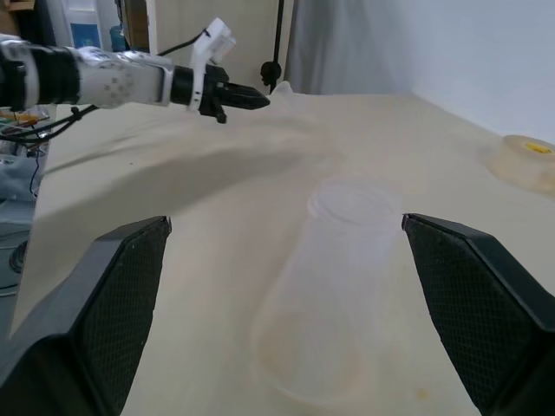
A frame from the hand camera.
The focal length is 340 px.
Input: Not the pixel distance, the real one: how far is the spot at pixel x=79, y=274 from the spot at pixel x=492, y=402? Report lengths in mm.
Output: 82
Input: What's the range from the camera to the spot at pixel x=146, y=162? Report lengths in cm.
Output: 45
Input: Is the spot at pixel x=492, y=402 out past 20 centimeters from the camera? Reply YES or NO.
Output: NO
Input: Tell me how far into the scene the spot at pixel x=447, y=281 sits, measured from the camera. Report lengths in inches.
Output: 3
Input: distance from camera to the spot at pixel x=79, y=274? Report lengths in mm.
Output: 64
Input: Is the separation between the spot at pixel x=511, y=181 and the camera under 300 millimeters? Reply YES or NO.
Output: NO
